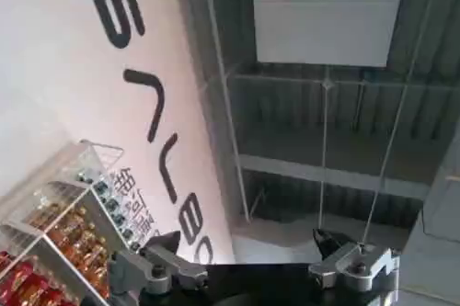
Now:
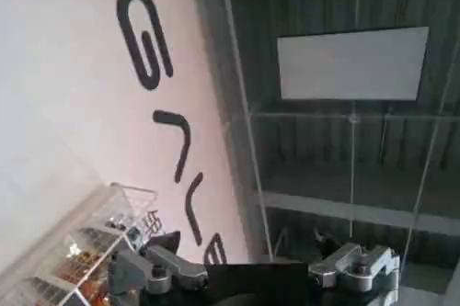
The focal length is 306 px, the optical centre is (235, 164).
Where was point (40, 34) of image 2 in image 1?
out of view
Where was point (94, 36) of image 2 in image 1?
out of view
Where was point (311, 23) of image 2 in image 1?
out of view
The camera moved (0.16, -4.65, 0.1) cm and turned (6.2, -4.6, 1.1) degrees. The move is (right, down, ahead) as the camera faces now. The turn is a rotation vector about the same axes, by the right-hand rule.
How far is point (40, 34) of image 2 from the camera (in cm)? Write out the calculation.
Same point in image 1: out of view, so can't triangulate
Depth ≈ 121.8 cm
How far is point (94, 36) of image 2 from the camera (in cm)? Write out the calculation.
Same point in image 1: out of view, so can't triangulate
Depth ≈ 146.1 cm
